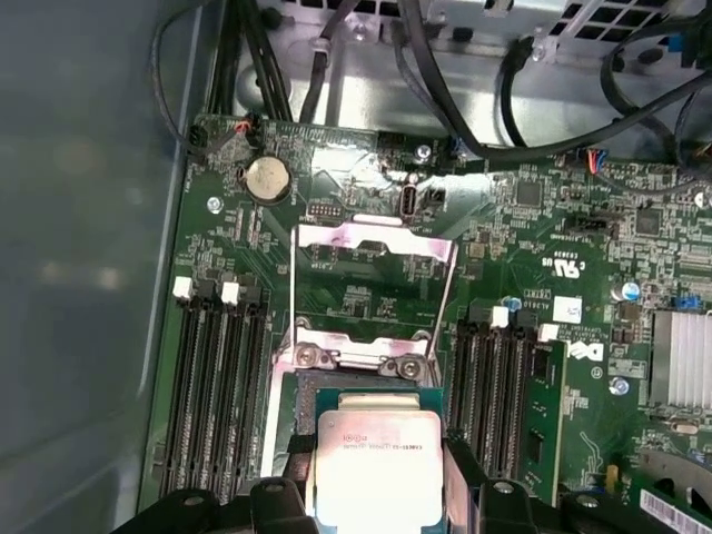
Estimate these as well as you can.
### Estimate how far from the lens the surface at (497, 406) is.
about 0.196m

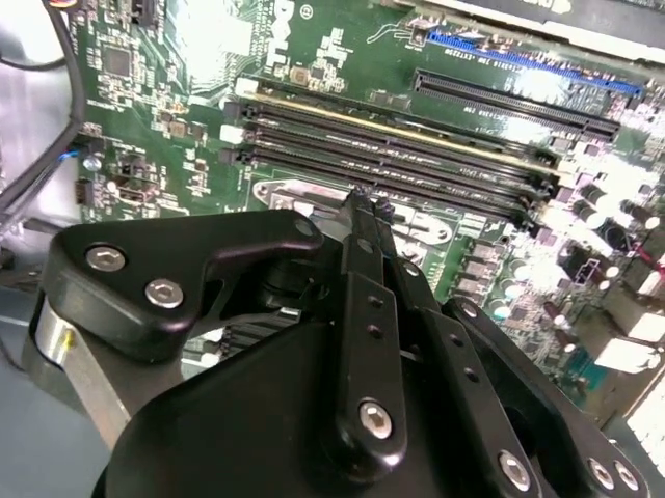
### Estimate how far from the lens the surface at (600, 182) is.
about 0.194m

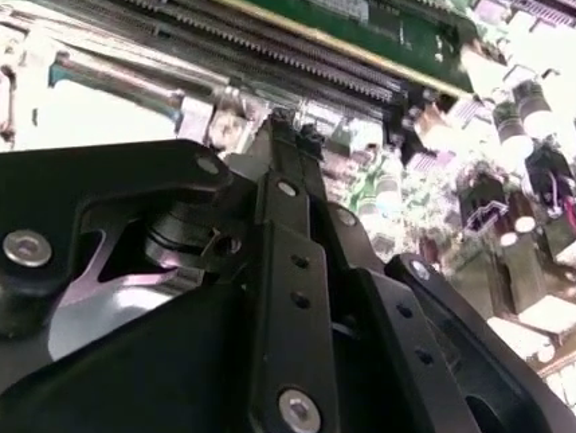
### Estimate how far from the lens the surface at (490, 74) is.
about 0.131m

